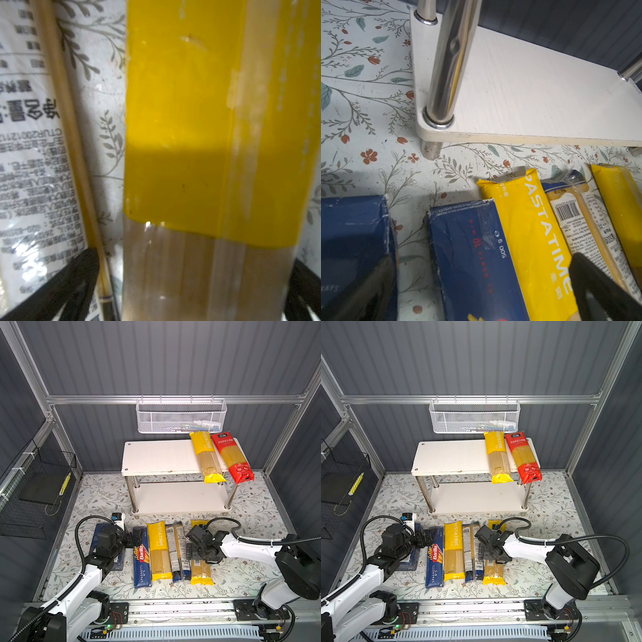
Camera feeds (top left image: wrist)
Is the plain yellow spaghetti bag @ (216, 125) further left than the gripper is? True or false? False
